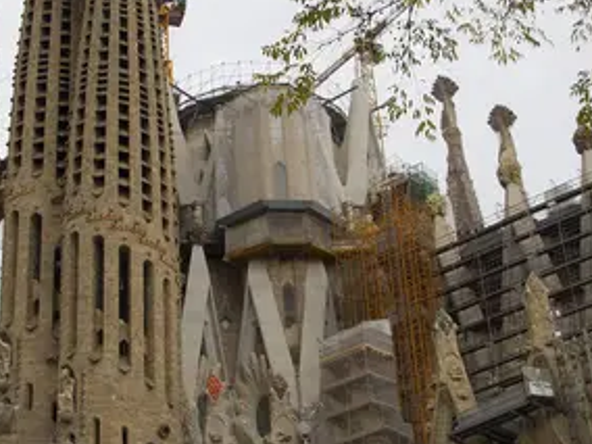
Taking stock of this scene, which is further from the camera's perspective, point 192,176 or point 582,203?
point 192,176

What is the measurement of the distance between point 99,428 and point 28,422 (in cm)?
257

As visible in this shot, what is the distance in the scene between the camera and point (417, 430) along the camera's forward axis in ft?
116

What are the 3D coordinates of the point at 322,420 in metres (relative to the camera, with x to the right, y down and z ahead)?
(0.70, 5.37, 33.72)

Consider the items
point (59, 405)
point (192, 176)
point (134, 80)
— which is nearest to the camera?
point (59, 405)

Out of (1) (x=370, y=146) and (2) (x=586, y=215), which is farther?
(1) (x=370, y=146)

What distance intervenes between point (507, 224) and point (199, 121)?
14284mm

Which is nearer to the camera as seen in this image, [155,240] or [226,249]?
[155,240]

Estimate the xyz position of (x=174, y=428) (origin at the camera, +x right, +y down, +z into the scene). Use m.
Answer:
(-2.94, 4.98, 29.96)

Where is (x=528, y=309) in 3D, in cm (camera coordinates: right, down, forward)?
(578, 218, 3099)

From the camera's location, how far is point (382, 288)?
124 feet

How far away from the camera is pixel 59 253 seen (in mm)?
33354

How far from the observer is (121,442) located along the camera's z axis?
28.8 meters

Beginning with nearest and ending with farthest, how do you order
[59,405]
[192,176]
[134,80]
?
1. [59,405]
2. [134,80]
3. [192,176]

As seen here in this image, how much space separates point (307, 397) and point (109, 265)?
8.09 metres

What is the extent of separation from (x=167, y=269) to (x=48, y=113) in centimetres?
637

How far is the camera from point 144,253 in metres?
31.8

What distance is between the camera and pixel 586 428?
2763cm

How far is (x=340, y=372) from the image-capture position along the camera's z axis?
33.7 metres

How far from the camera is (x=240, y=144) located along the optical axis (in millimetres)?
40300

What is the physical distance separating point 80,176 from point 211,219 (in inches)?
332

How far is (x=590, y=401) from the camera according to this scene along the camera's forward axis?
27954mm

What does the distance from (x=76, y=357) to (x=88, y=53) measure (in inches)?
369
